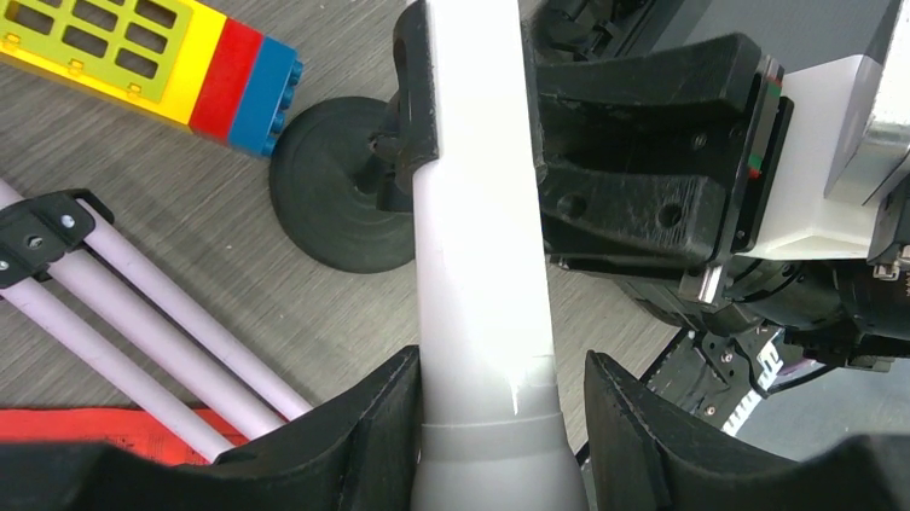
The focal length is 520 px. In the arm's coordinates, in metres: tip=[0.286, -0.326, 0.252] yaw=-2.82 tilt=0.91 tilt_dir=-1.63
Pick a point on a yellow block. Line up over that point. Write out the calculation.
Yellow block: at (175, 105)
Spot straight below the gripper: (501, 355)
Gap right in the image ≈ -0.102 m
Gap up in the image ≈ 0.111 m
Image right, in the arm's axes = (cos(yaw), sin(yaw)) = (cos(-2.82), sin(-2.82)) = (-0.949, -0.316)
Image up, in the arm's axes = (-sin(yaw), cos(yaw)) = (0.316, -0.949)
Move = gap right · image right + gap up · image up = -0.102 · (-0.949, -0.316) + 0.111 · (0.316, -0.949) = (0.132, -0.073) m
Target = tip + move = (0.286, -0.326) + (0.132, -0.073) = (0.418, -0.399) m
Distance to move = √(0.132² + (-0.073)²) = 0.151 m
Already lined up (within 0.02 m)? 0.151 ≥ 0.02, so no
